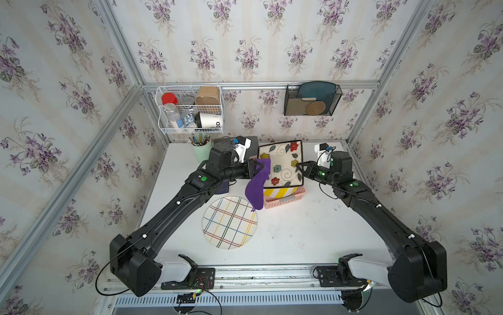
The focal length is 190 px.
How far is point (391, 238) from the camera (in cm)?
45.4
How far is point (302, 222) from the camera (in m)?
0.899
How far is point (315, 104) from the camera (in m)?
0.970
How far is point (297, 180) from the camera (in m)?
0.779
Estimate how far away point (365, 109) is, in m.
1.077
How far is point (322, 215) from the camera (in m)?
0.915
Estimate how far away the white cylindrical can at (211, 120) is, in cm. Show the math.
Edge pixels: (200, 120), (222, 120)
Physical size ≈ 11.2 cm
Size in the image = 222 − 200 = 22 px
Depth = focal length × physical size ÷ size in the image = 190 × 11.2 ÷ 22 = 96.7 cm
